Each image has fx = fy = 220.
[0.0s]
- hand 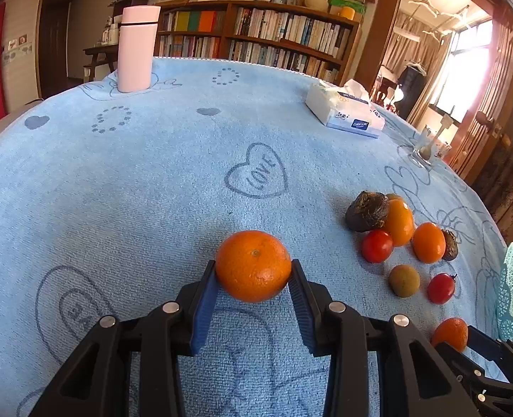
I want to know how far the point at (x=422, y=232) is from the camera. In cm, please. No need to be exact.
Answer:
About 17 centimeters
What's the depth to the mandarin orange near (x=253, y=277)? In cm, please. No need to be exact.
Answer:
About 10 centimeters
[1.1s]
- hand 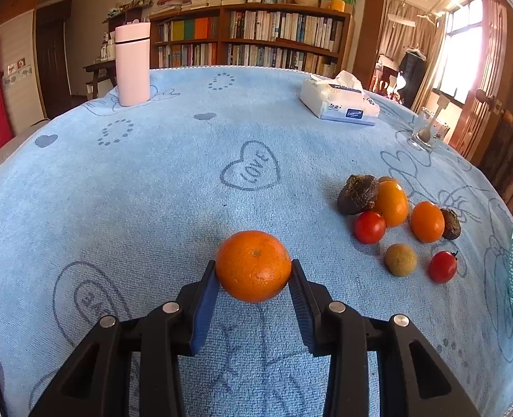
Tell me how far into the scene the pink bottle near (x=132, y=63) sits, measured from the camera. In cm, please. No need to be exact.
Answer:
About 27 centimeters
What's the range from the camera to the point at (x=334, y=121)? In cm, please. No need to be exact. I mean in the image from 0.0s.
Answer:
About 30 centimeters
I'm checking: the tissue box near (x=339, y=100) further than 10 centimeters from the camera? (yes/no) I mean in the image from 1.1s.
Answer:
Yes
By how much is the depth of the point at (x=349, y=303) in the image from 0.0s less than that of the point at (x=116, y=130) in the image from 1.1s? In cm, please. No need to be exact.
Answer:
10 centimeters
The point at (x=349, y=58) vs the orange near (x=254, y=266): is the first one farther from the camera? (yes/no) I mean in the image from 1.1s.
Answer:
Yes
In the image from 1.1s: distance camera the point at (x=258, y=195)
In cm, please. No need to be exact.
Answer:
About 19 centimeters
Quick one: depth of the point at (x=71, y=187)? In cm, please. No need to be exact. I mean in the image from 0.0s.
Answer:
About 13 centimeters
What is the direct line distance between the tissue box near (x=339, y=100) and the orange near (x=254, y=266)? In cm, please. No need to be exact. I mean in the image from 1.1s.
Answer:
About 31 centimeters
